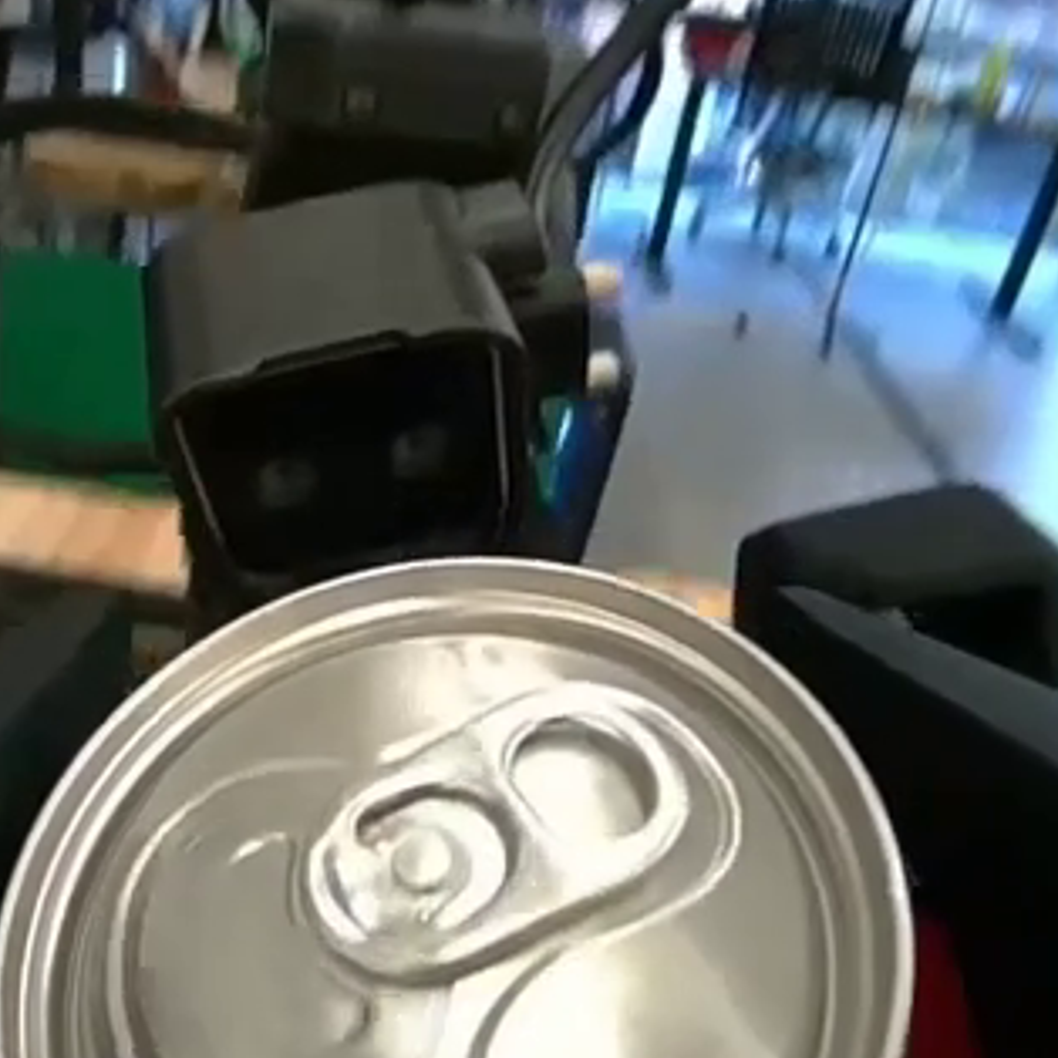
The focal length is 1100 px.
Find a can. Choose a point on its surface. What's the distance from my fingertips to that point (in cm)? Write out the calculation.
Where the fingertips would meet: at (474, 643), depth ≈ 10.9 cm
Can: at (466, 833), depth ≈ 7.0 cm
Ahead = object depth - fingertip depth = 7.0 - 10.9 = -3.9 cm
Right of the fingertips ≈ -0.4 cm
Down from the fingertips ≈ 0.5 cm
Distance = sqrt(ahead^2 + right^2 + down^2) = sqrt((-3.9)^2 + (-0.4)^2 + 0.5^2) = 4.0 cm
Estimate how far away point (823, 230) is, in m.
4.064
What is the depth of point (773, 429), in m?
3.048
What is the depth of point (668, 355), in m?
3.458
